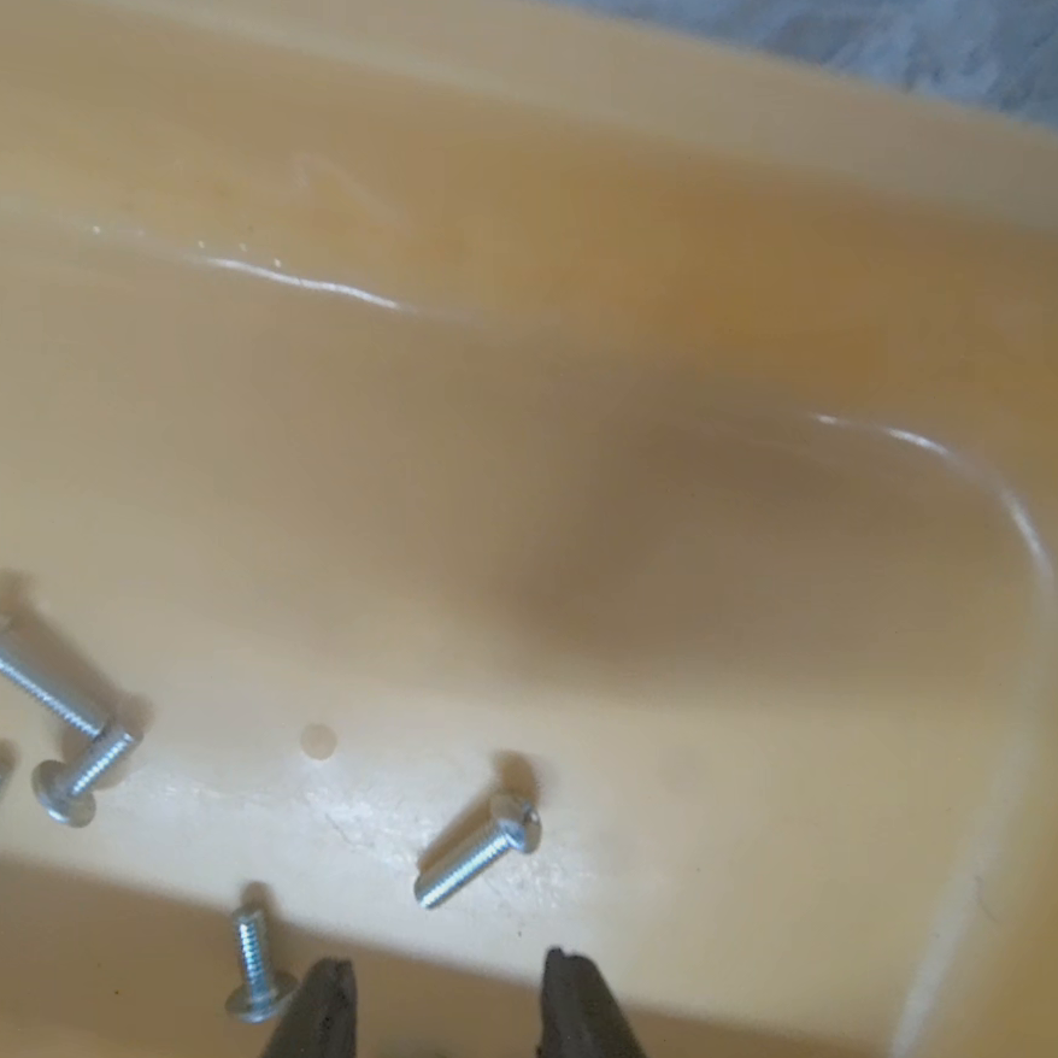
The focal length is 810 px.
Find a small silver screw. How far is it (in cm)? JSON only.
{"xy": [511, 832], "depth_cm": 13.3}
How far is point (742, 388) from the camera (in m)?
0.116
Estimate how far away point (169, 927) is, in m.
0.142
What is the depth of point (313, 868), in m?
0.138
